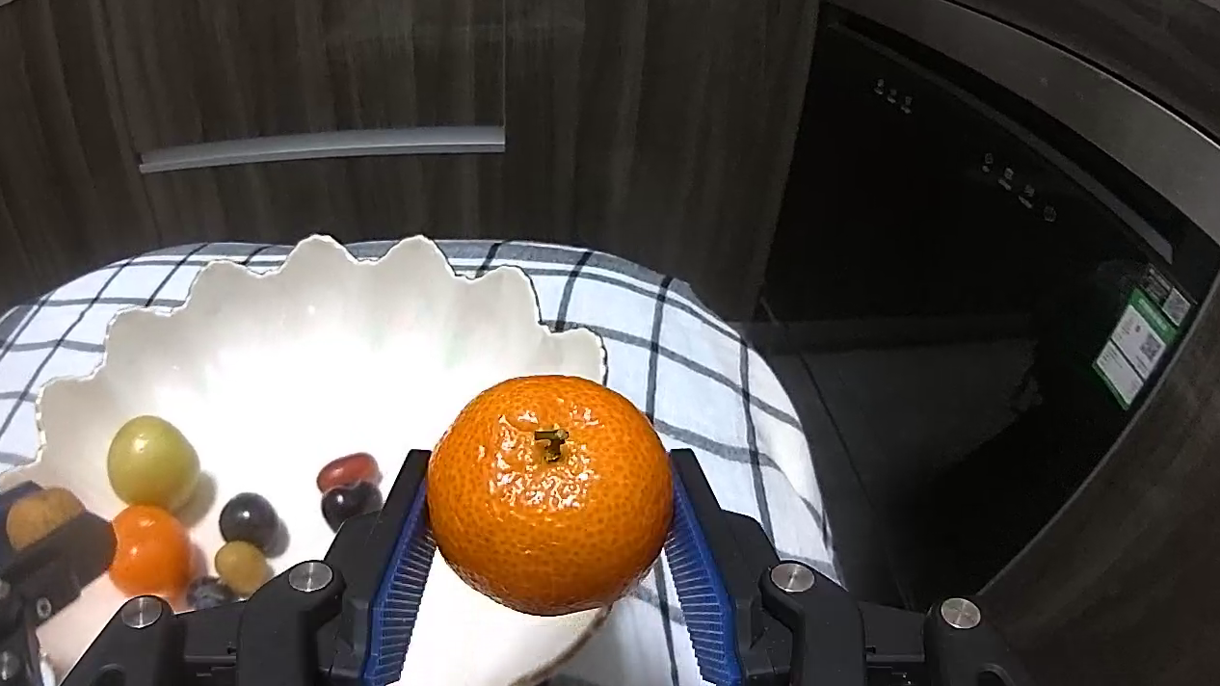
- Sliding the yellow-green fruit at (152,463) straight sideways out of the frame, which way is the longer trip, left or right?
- right
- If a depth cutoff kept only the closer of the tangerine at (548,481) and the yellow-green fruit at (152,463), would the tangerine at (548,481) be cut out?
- no
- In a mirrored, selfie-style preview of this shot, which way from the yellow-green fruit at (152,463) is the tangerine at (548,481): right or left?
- left
